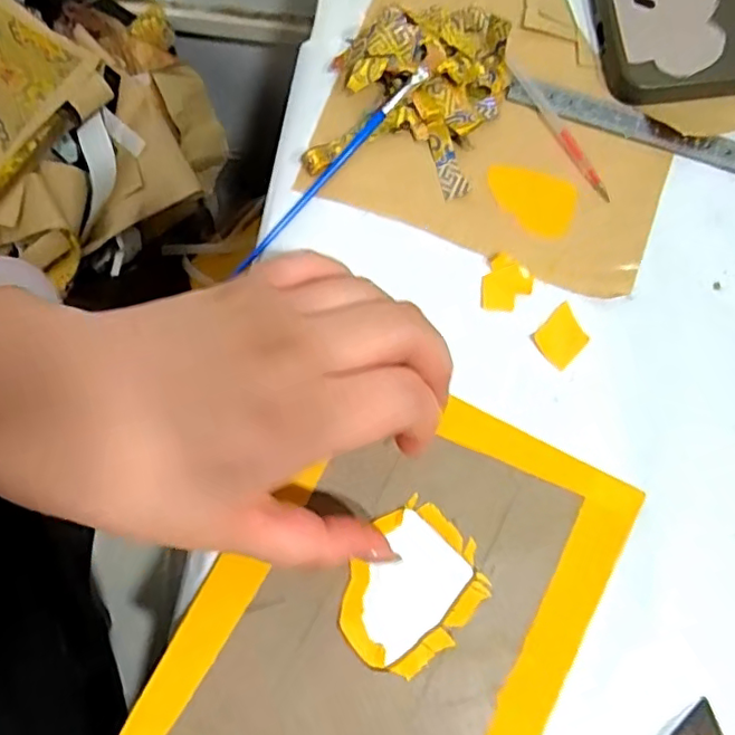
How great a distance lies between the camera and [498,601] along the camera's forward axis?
0.880 ft

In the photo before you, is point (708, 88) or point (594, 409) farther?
point (708, 88)

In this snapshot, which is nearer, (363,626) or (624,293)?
(363,626)

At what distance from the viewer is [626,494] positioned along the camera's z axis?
0.901ft

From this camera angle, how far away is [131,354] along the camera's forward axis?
20.8cm

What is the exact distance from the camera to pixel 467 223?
0.303 meters

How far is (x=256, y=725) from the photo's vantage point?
0.848 ft

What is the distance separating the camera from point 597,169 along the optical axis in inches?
12.28

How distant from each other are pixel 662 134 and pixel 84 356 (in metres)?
0.283

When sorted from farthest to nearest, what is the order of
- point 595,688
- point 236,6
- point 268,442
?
point 236,6 > point 595,688 > point 268,442

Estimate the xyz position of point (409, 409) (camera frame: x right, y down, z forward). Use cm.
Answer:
(1.4, 1.4, 21.5)

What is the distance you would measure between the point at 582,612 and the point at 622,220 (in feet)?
0.590

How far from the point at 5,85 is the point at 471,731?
0.719 m

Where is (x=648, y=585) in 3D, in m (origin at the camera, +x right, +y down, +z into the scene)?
(0.120, 0.093, 0.273)

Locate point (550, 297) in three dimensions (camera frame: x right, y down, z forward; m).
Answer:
(0.084, -0.032, 0.295)

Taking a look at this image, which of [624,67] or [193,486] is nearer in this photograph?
[193,486]

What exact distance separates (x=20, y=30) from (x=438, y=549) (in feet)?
2.307

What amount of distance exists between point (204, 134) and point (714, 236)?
58.9 centimetres

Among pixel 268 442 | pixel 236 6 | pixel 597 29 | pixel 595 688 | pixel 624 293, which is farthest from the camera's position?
pixel 236 6

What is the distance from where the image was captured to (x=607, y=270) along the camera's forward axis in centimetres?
29.9

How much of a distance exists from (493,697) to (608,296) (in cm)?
18.1

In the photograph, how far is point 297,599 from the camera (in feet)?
0.879

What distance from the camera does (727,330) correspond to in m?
0.295
